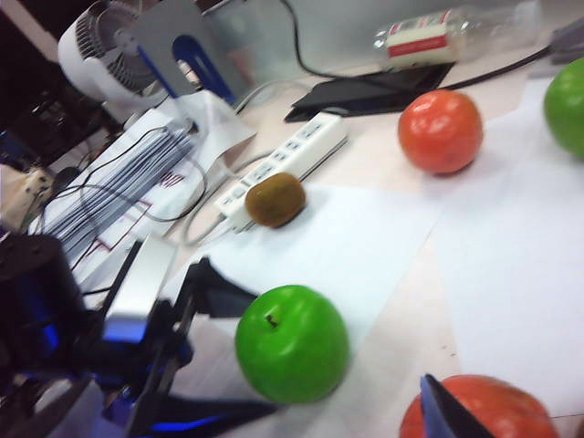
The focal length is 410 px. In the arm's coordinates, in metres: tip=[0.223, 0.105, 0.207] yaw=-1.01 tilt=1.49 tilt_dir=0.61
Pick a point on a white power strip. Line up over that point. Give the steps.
White power strip: at (282, 163)
Spot straight below the gripper: below the picture
Offset right in the picture: about -0.100 m
Offset up in the picture: about 0.409 m
Picture right, in the arm's axes = (cos(yaw), sin(yaw)) = (cos(-1.01), sin(-1.01)) = (0.532, -0.847)
Picture up, in the arm's axes = (-sin(yaw), cos(yaw)) = (0.847, 0.532)
Move = offset right * picture right + offset up * picture up = -0.100 * (0.532, -0.847) + 0.409 * (0.847, 0.532) = (0.293, 0.302) m
New position = tip + move = (0.223, 0.105) + (0.293, 0.302) = (0.516, 0.407) m
Length of the move = sqrt(0.293^2 + 0.302^2) = 0.421 m
Lined up to begin with (within 0.02 m)? 0.421 >= 0.02, so no
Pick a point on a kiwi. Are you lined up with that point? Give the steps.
Kiwi: at (275, 198)
Spot straight below the gripper: below the picture
Offset right in the picture: about -0.104 m
Offset up in the picture: about 0.329 m
Picture right, in the arm's axes = (cos(yaw), sin(yaw)) = (cos(-1.01), sin(-1.01)) = (0.532, -0.847)
Picture up, in the arm's axes = (-sin(yaw), cos(yaw)) = (0.847, 0.532)
Move = offset right * picture right + offset up * picture up = -0.104 * (0.532, -0.847) + 0.329 * (0.847, 0.532) = (0.223, 0.263) m
New position = tip + move = (0.223, 0.105) + (0.223, 0.263) = (0.446, 0.368) m
Length of the move = sqrt(0.223^2 + 0.263^2) = 0.345 m
Lined up (within 0.02 m)? 0.345 >= 0.02, so no
